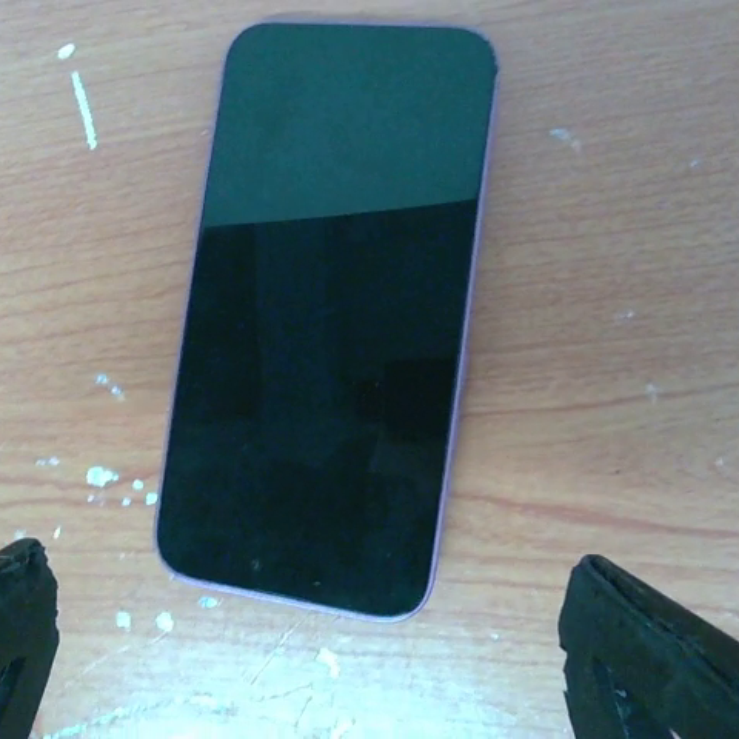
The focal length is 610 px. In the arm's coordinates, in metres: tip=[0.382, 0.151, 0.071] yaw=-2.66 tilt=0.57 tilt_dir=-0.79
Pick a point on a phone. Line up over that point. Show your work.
Phone: at (322, 368)
Going straight down, the gripper lands at: (353, 512)
Gap right in the picture ≈ -0.007 m
Gap up in the picture ≈ 0.035 m
Picture right, in the arm's axes = (cos(yaw), sin(yaw)) = (cos(-2.66), sin(-2.66)) = (-0.886, -0.463)
Picture up, in the arm's axes = (-sin(yaw), cos(yaw)) = (0.463, -0.886)
Move = gap right × picture right + gap up × picture up = -0.007 × (-0.886, -0.463) + 0.035 × (0.463, -0.886) = (0.022, -0.028) m
New position = tip + move = (0.382, 0.151) + (0.022, -0.028) = (0.404, 0.123) m
Length of the move = √(0.022² + (-0.028)²) = 0.036 m
Already lined up (within 0.02 m)? 0.036 ≥ 0.02, so no
